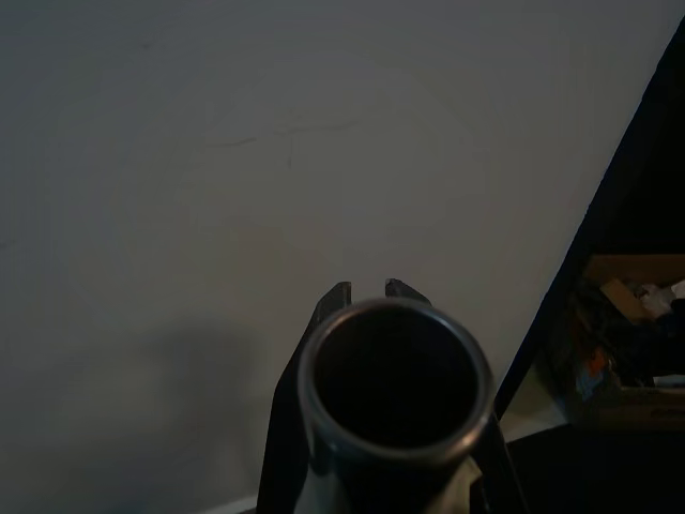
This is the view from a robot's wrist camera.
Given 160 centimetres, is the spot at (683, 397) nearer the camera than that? Yes.
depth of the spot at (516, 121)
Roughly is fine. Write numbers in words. Twenty-eight centimetres.
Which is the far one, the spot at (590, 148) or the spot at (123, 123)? The spot at (590, 148).
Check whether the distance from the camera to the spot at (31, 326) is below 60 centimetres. Yes.
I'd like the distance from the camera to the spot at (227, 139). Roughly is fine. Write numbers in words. Twenty-four centimetres.
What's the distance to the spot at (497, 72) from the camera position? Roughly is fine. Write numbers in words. Twenty-five centimetres.
